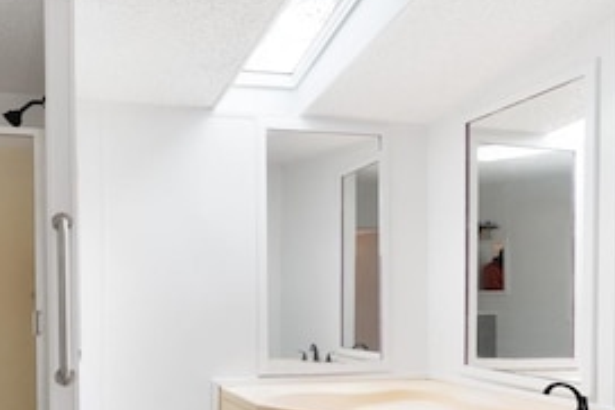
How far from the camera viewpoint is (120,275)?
3.56 m

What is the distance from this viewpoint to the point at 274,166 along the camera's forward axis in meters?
4.18

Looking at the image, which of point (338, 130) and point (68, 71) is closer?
point (68, 71)

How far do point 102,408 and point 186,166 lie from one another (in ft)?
5.29

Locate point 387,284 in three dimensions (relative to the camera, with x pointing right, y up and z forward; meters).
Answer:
(0.51, -0.56, 4.24)

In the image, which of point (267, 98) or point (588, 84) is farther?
point (267, 98)

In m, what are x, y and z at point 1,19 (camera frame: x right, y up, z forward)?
(-1.47, 0.88, 2.81)

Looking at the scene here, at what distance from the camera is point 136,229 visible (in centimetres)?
365

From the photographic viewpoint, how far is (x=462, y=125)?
418 centimetres

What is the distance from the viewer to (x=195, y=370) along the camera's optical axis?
365cm

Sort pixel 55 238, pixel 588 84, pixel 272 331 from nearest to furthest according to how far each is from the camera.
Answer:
1. pixel 55 238
2. pixel 588 84
3. pixel 272 331

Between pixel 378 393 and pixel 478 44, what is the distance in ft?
6.63

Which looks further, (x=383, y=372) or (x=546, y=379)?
(x=383, y=372)

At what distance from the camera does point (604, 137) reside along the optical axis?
323 centimetres

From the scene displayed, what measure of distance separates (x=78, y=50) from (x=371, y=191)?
2.17m

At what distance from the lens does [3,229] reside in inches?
102

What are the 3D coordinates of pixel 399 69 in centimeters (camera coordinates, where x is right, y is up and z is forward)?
(46, 72, 370)

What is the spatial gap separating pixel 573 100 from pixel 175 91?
2.13 metres

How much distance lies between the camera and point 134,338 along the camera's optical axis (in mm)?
3526

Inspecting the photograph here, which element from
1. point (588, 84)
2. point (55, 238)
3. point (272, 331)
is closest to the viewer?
point (55, 238)

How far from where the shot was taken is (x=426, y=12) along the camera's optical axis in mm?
3205

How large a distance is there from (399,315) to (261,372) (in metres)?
1.05

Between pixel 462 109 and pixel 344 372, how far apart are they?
1.84 metres
